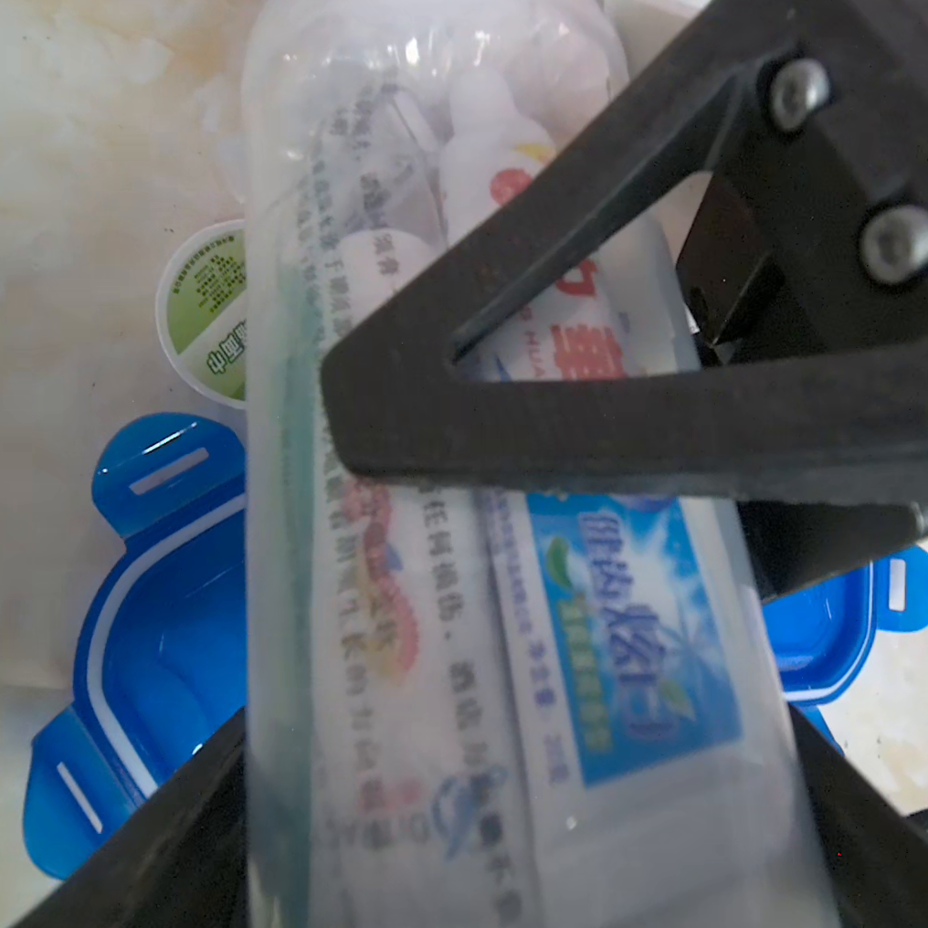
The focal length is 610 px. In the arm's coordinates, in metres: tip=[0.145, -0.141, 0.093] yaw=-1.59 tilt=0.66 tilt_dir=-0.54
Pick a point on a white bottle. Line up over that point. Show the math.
White bottle: pixel (477, 146)
Spot straight below the gripper: (507, 742)
Error right in the picture ≈ -0.009 m
Error up in the picture ≈ 0.084 m
Picture right, in the arm's axes = (cos(yaw), sin(yaw)) = (cos(-1.59), sin(-1.59)) = (-0.019, -1.000)
Picture up, in the arm's axes = (-sin(yaw), cos(yaw)) = (1.000, -0.019)
Move = error right × picture right + error up × picture up = -0.009 × (-0.019, -1.000) + 0.084 × (1.000, -0.019) = (0.084, 0.007) m
Target = tip + move = (0.145, -0.141) + (0.084, 0.007) = (0.229, -0.134) m
Distance to move = √(0.084² + 0.007²) = 0.084 m
Already lined up (within 0.02 m)? 0.084 ≥ 0.02, so no
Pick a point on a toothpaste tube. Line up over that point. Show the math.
Toothpaste tube: pixel (627, 630)
Spot straight below the gripper: (507, 742)
Error right in the picture ≈ 0.001 m
Error up in the picture ≈ 0.024 m
Picture right, in the arm's axes = (cos(yaw), sin(yaw)) = (cos(-1.59), sin(-1.59)) = (-0.019, -1.000)
Picture up, in the arm's axes = (-sin(yaw), cos(yaw)) = (1.000, -0.019)
Move = error right × picture right + error up × picture up = 0.001 × (-0.019, -1.000) + 0.024 × (1.000, -0.019) = (0.024, -0.001) m
Target = tip + move = (0.145, -0.141) + (0.024, -0.001) = (0.169, -0.142) m
Distance to move = √(0.024² + (-0.001)²) = 0.024 m
Already lined up (within 0.02 m)? 0.024 ≥ 0.02, so no
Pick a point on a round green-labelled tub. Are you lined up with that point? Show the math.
Round green-labelled tub: pixel (207, 316)
Spot straight below the gripper: (507, 742)
Error right in the picture ≈ -0.051 m
Error up in the picture ≈ 0.076 m
Picture right, in the arm's axes = (cos(yaw), sin(yaw)) = (cos(-1.59), sin(-1.59)) = (-0.019, -1.000)
Picture up, in the arm's axes = (-sin(yaw), cos(yaw)) = (1.000, -0.019)
Move = error right × picture right + error up × picture up = -0.051 × (-0.019, -1.000) + 0.076 × (1.000, -0.019) = (0.077, 0.050) m
Target = tip + move = (0.145, -0.141) + (0.077, 0.050) = (0.222, -0.091) m
Distance to move = √(0.077² + 0.050²) = 0.092 m
Lined up (within 0.02 m)? 0.092 ≥ 0.02, so no
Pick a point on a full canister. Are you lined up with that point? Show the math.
Full canister: pixel (345, 59)
Spot straight below the gripper: (507, 742)
Error right in the picture ≈ -0.027 m
Error up in the picture ≈ 0.102 m
Picture right, in the arm's axes = (cos(yaw), sin(yaw)) = (cos(-1.59), sin(-1.59)) = (-0.019, -1.000)
Picture up, in the arm's axes = (-sin(yaw), cos(yaw)) = (1.000, -0.019)
Move = error right × picture right + error up × picture up = -0.027 × (-0.019, -1.000) + 0.102 × (1.000, -0.019) = (0.103, 0.025) m
Target = tip + move = (0.145, -0.141) + (0.103, 0.025) = (0.248, -0.116) m
Distance to move = √(0.103² + 0.025²) = 0.106 m
Lined up (within 0.02 m)? 0.106 ≥ 0.02, so no
